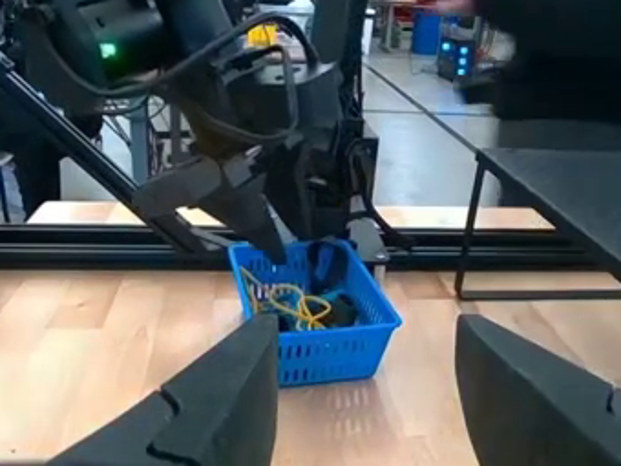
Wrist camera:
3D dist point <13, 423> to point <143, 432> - 0.405m
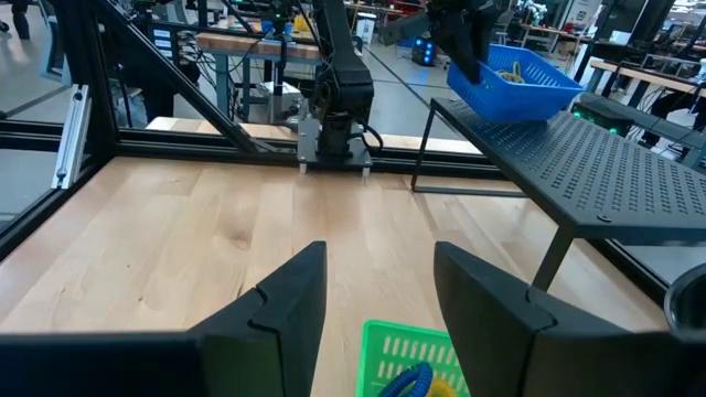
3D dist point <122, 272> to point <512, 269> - 0.439m
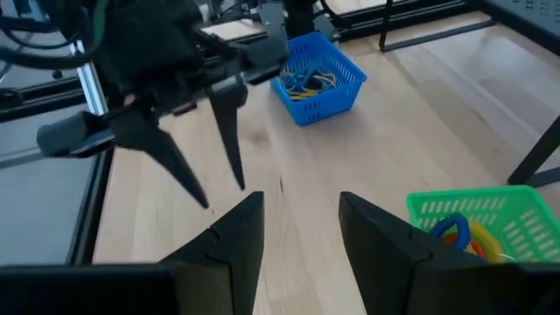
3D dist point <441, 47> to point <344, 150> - 0.297m
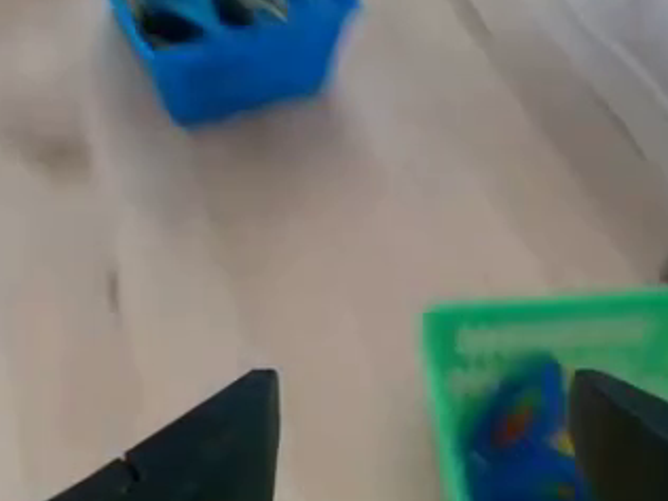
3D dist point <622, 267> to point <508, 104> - 0.123m
